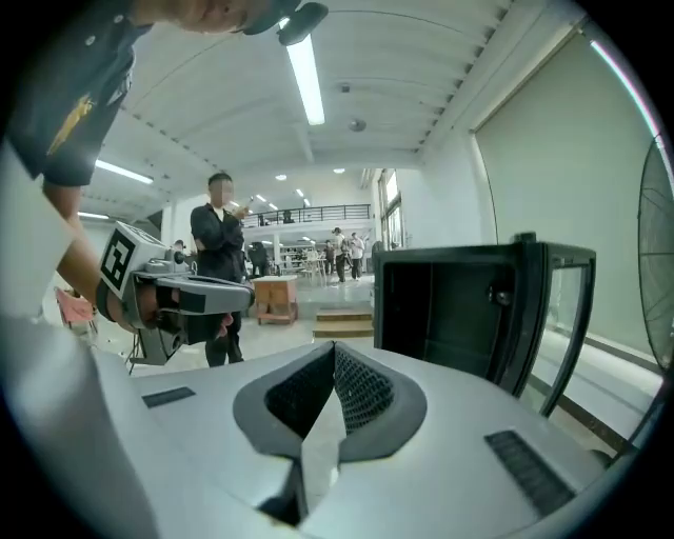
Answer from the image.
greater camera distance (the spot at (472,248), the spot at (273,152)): The spot at (273,152)
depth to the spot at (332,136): 6.7ft
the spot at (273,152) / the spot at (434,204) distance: 9.4ft
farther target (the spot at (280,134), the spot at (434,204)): The spot at (434,204)
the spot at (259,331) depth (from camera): 7.3ft
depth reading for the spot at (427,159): 7.2ft
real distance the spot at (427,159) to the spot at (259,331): 13.0ft
